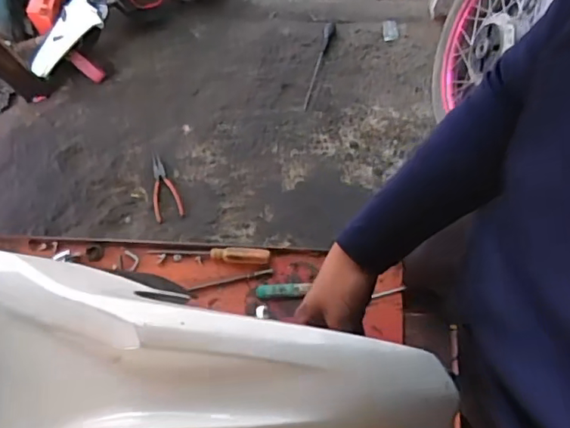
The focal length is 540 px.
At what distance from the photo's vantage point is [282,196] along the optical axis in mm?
1552

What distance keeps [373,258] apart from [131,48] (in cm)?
140.9

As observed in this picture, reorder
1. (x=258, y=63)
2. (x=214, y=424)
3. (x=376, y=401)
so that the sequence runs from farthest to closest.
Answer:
(x=258, y=63), (x=376, y=401), (x=214, y=424)

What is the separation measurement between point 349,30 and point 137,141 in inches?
28.73

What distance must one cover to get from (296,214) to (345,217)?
0.138 meters

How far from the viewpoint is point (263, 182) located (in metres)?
1.570

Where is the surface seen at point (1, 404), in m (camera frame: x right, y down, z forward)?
(-0.197, 0.132, 0.379)

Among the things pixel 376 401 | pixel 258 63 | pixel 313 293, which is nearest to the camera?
pixel 376 401

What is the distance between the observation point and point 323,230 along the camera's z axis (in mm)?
1523

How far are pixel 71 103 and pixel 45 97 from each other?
8.4 cm

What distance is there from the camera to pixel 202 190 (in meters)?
1.569

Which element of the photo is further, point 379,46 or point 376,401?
point 379,46

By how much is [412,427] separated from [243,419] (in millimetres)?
143

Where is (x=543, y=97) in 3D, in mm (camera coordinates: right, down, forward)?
(155, -70, 327)

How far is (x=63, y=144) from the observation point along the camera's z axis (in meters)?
1.633

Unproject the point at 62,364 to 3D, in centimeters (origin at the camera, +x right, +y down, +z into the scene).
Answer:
(-16.0, 10.8, 39.1)

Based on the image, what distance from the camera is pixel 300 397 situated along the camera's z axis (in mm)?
392

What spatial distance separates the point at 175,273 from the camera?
1073 millimetres

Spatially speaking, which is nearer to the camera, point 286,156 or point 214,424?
point 214,424

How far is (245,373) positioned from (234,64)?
139.8cm

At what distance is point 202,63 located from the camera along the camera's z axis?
65.34 inches

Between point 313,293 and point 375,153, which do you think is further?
point 375,153

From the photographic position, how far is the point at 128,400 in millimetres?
379
